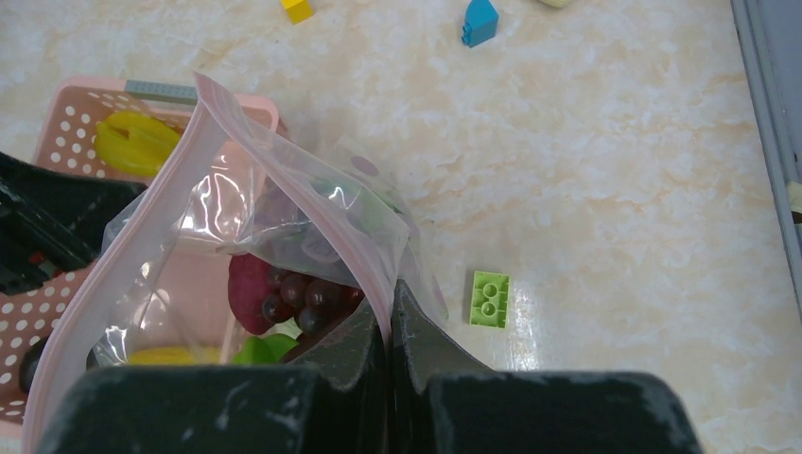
If the gripper always grabs whichever remaining object is closest to the camera, would it grab the pinkish zipper at (123, 274) later than the magenta sweet potato at (248, 288)? Answer: no
For 'the gripper does not have the magenta sweet potato at (248, 288) on its ___ side' to be accurate in the camera view, which word goes in the blank, left or right? Answer: right
If both were identical tools, which would look larger to this wrist camera, the pinkish zipper at (123, 274) or the magenta sweet potato at (248, 288)? Answer: the pinkish zipper
